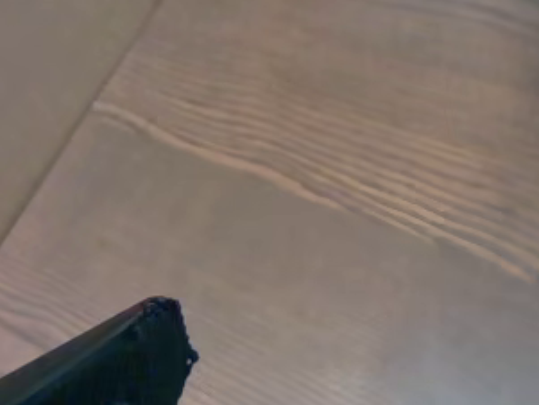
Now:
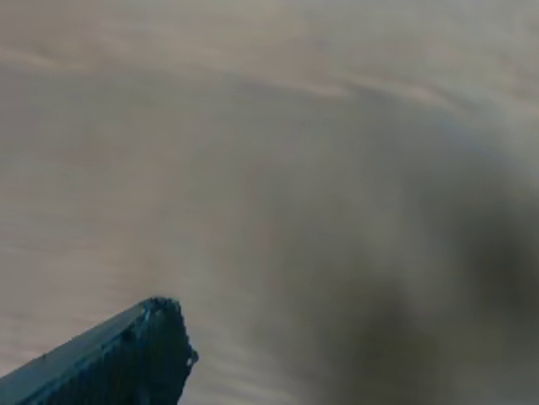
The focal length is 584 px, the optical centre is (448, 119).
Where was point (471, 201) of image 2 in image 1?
out of view
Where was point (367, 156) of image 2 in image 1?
[536, 344]
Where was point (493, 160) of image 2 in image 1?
out of view
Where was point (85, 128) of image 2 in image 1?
[338, 267]
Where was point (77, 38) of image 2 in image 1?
[332, 175]
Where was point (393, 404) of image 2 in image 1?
out of view
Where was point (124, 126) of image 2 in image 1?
[364, 272]
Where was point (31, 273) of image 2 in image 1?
[307, 383]
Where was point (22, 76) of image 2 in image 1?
[297, 206]
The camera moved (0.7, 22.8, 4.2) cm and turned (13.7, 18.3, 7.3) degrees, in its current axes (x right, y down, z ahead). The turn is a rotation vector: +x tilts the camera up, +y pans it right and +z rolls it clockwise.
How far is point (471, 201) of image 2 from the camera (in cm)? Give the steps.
Match in image 1: out of view, so can't triangulate
Depth by eye ~ 30.2 cm
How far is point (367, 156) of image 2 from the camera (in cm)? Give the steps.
Match in image 1: (536, 344)
Lens distortion: small
Corrected for the turn = (536, 344) rotated by (-13.7, -18.3, -7.3) degrees = (388, 520)
Shift in y = 520 - 156 = 364 px
Pixels from centre = 520 - 119 = 401 px
Depth = (focal length * move down - pixels from centre * move ahead) / shift = (584 * 22.8 - 401 * 4.2) / 364 = (13315.2 - 1684.2) / 364 = 11631 / 364 = 32.0 cm
